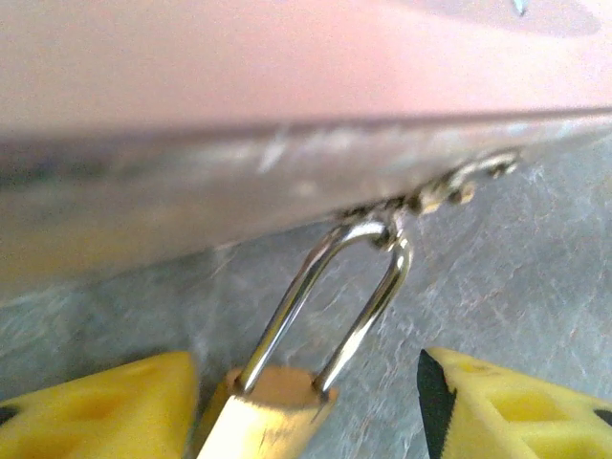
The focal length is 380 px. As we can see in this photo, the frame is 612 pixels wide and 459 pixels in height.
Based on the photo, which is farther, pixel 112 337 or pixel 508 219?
pixel 508 219

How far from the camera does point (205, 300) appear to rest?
0.106m

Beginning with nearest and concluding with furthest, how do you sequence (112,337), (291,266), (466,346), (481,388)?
1. (481,388)
2. (112,337)
3. (291,266)
4. (466,346)

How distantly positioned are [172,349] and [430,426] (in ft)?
0.218

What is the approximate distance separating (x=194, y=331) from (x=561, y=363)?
208 mm

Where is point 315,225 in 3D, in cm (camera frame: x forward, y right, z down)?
(13.3, 0.5, -0.2)

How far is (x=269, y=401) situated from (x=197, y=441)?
0.022 meters

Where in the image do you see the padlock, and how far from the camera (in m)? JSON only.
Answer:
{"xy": [273, 412], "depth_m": 0.087}

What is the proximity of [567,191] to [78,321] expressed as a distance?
0.298 meters

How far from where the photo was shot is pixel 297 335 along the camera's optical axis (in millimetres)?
120

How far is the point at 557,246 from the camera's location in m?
0.233

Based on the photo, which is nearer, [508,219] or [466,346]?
[466,346]

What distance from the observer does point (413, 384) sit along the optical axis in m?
0.143

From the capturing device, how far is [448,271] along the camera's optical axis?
169 mm

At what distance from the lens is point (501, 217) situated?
0.669 feet

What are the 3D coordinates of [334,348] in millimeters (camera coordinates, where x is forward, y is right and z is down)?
(127, 11, 40)

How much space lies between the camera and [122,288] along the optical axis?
9.6cm

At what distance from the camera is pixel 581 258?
0.820 ft
